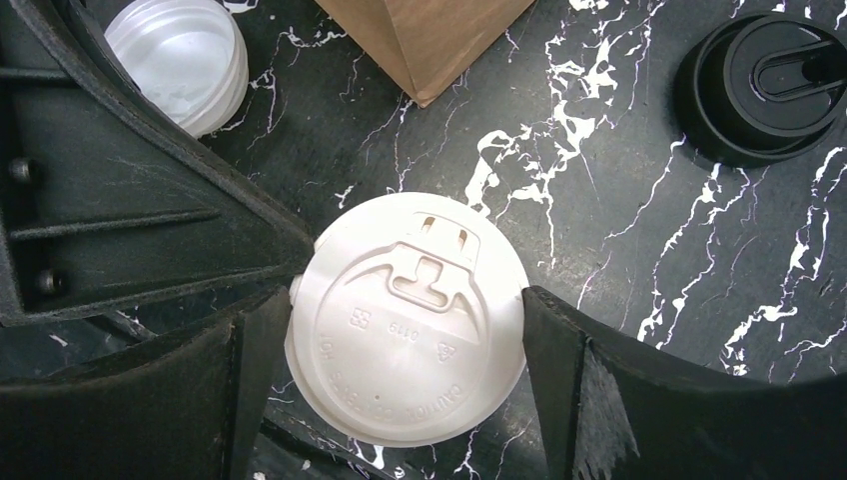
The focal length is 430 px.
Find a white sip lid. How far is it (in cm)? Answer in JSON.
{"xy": [404, 340], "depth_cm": 14.5}
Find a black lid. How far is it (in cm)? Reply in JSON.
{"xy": [760, 99], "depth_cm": 23.9}
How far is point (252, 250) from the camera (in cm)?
13.9
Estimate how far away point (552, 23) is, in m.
0.273
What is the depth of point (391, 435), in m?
0.144
